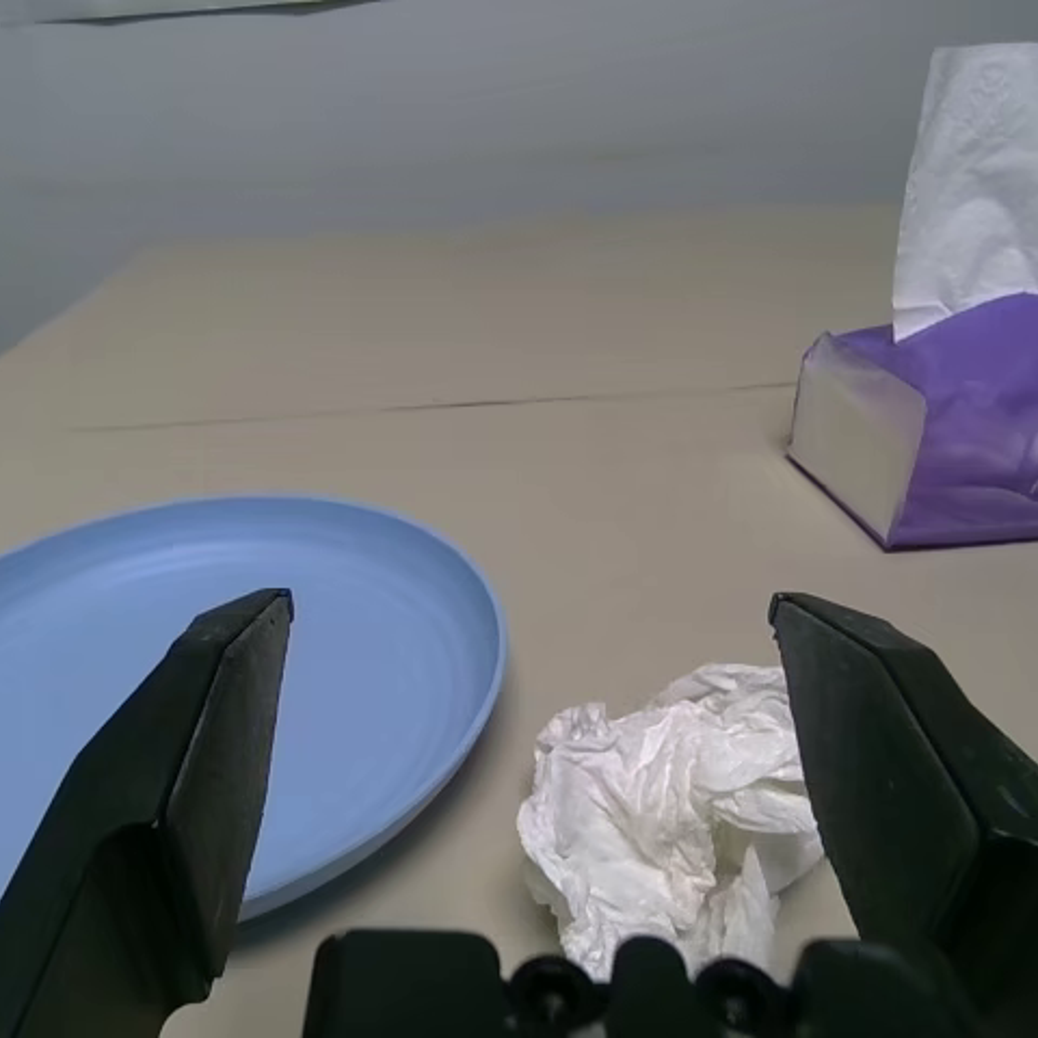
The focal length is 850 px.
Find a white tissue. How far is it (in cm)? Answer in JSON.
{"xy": [1004, 184], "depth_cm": 31.6}
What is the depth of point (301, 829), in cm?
20.7
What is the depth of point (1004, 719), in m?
0.24
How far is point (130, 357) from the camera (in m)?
0.62
